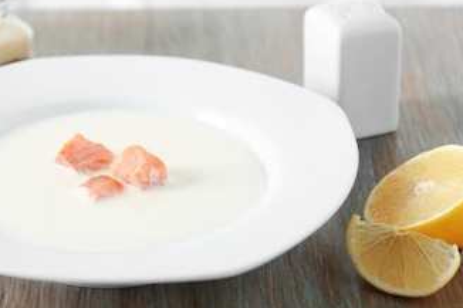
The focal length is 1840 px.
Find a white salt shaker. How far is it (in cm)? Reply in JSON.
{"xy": [355, 63], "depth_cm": 97.0}
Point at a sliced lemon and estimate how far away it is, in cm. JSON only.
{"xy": [435, 195], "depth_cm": 87.6}
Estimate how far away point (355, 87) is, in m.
0.972
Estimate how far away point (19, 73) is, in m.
1.001
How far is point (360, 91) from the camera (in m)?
0.972
